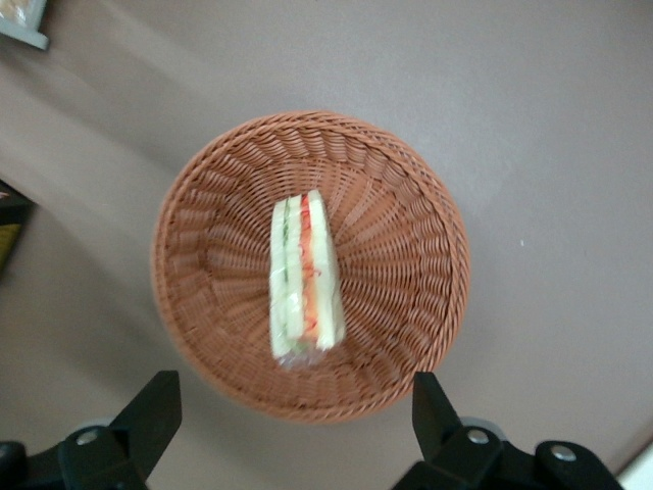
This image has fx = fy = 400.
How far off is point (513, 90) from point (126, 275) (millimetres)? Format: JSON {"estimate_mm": 440}
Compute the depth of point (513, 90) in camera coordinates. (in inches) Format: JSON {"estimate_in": 14}
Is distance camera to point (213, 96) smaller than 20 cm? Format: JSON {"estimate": false}
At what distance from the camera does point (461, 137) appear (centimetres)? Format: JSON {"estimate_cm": 38}
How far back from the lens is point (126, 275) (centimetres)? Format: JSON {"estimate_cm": 44}
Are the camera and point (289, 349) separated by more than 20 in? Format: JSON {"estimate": false}
